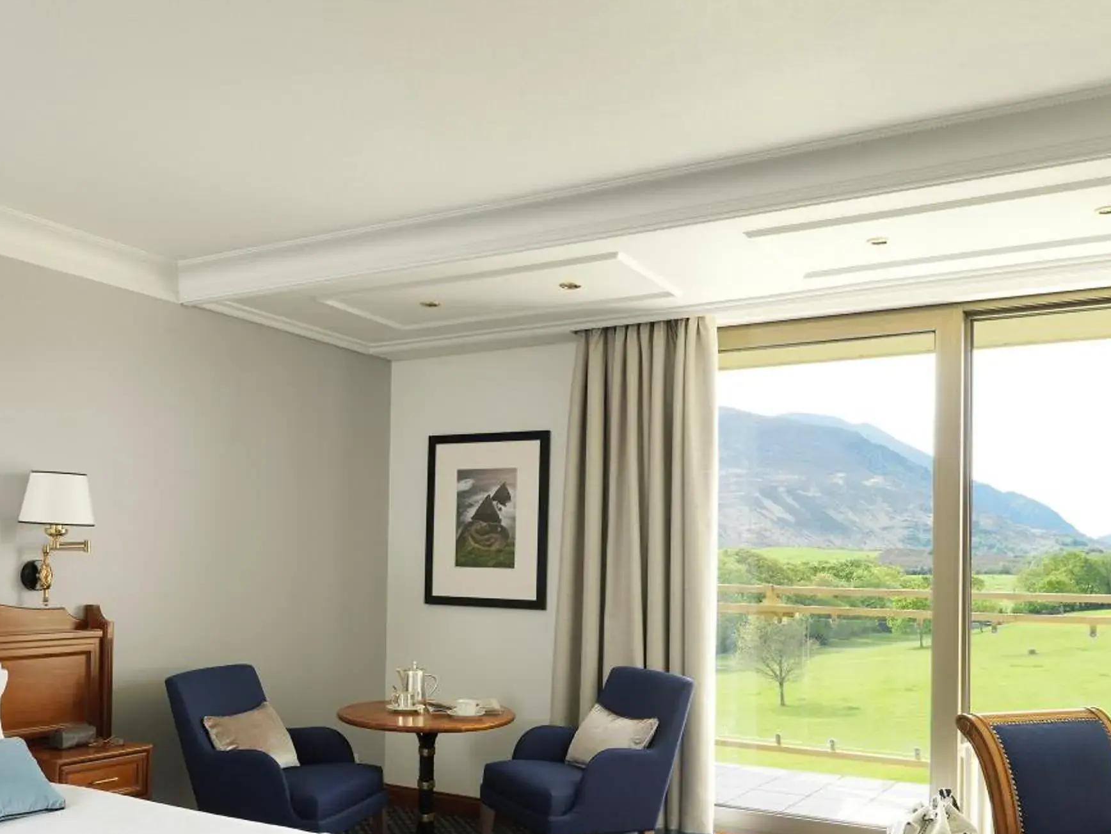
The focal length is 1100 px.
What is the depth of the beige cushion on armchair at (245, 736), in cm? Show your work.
Edges: (207, 735), (290, 736)
Physical size ≈ 34.3 cm
Size in pixels = √((290 - 207)² + (736 - 735)²) = 83 px
Depth = focal length · physical size / size in pixels = 1100 · 34.3 / 83 = 454.6 cm
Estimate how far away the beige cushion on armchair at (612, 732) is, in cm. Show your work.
Edges: (572, 736), (654, 735)
Physical size ≈ 35.6 cm
Size in pixels = √((654 - 572)² + (736 - 735)²) = 82 px
Depth = focal length · physical size / size in pixels = 1100 · 35.6 / 82 = 477.6 cm
